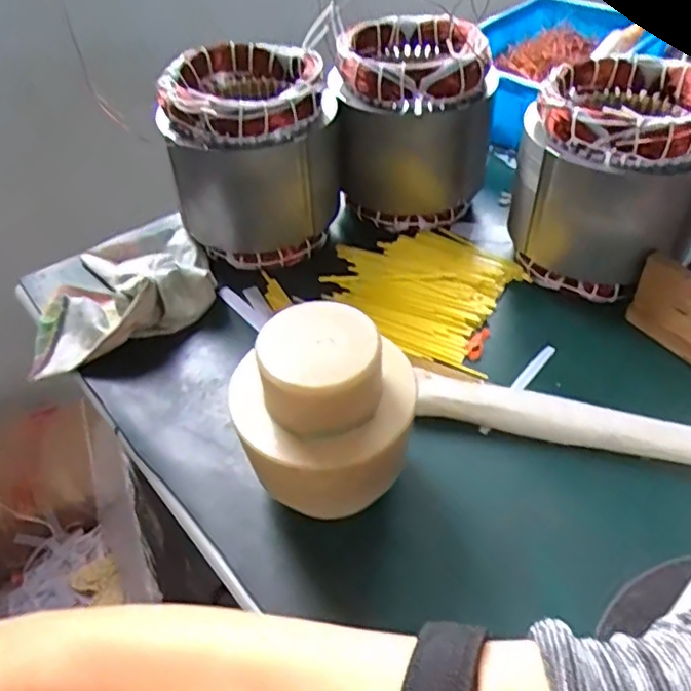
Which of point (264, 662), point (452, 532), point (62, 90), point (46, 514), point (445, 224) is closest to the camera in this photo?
point (264, 662)

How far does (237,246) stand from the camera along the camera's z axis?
607 mm

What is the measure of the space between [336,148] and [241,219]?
10.9cm

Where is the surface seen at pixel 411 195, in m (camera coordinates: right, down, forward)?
(0.064, -0.147, 0.624)

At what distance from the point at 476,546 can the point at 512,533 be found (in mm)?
27

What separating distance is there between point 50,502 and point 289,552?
2.144ft

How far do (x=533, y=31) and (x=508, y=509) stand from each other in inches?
27.78

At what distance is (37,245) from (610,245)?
740mm

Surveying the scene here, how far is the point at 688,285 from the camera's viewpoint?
484mm

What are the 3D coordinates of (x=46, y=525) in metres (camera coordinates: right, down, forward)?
(-0.452, 0.272, 0.964)

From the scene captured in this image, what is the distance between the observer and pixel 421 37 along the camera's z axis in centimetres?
64.1

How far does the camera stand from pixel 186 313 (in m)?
0.55

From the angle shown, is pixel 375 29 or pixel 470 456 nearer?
pixel 470 456

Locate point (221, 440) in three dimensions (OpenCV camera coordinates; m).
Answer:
(-0.090, 0.070, 0.464)

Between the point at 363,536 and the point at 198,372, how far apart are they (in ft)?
0.62

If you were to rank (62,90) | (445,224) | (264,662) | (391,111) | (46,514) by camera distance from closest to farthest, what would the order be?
(264,662)
(62,90)
(391,111)
(445,224)
(46,514)

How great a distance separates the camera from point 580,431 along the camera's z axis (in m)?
0.44

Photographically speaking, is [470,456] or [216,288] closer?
[470,456]

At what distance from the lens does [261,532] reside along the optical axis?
442mm

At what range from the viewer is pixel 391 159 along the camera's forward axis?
1.993 feet

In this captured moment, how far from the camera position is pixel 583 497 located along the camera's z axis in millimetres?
449

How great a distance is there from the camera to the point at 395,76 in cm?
54.3

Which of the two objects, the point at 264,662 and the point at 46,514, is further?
the point at 46,514
